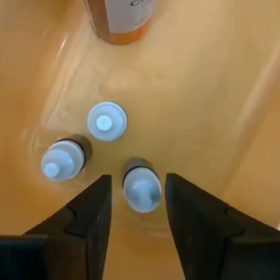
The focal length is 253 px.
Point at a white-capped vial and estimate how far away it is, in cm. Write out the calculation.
Location: (141, 186)
Edge pixels: (123, 185), (160, 185)
Size in the image = 160 − 123 = 37 px
Real size ≈ 1.6 cm
Distance from the camera = focal length × real size / size in the image = 253 × 1.6 / 37 = 10.9 cm
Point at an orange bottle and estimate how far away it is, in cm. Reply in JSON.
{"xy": [120, 19], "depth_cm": 10.2}
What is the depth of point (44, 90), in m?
0.137
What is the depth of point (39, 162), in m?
0.142
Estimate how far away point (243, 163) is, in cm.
13.7
